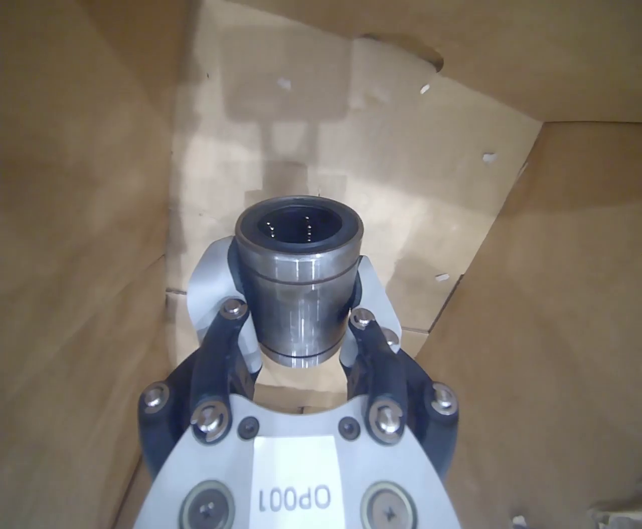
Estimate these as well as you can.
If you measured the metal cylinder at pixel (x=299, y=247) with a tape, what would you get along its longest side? 8.3 cm
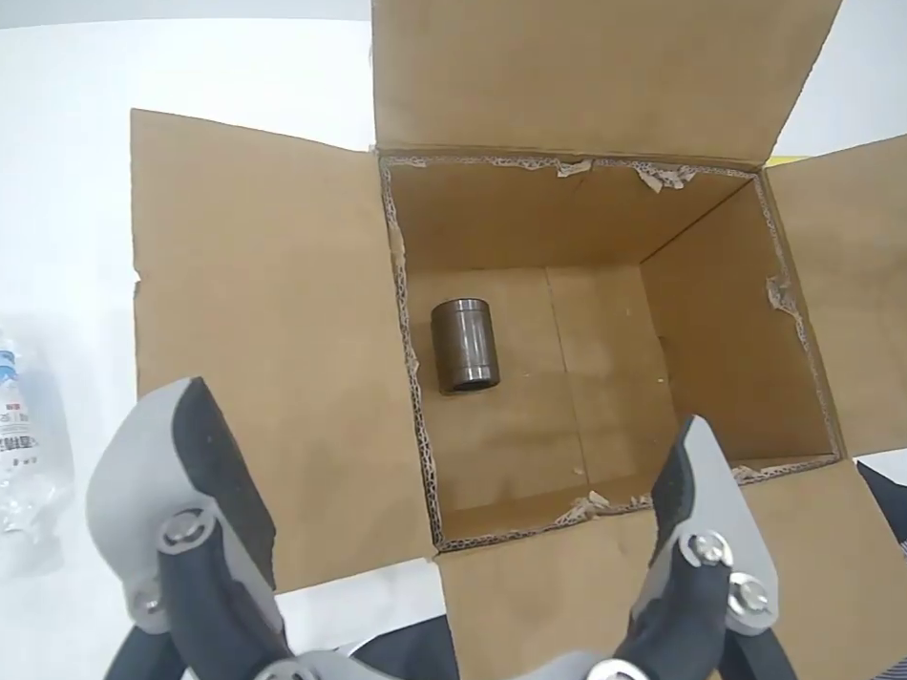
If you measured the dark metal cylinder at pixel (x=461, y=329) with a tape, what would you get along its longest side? 7.6 cm
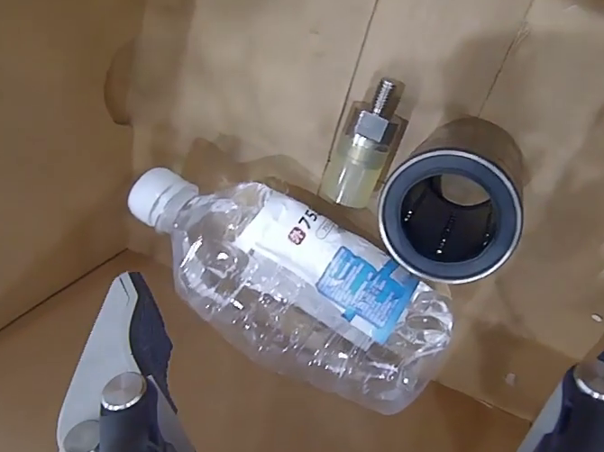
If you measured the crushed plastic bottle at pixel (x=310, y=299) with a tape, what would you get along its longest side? 18.5 cm
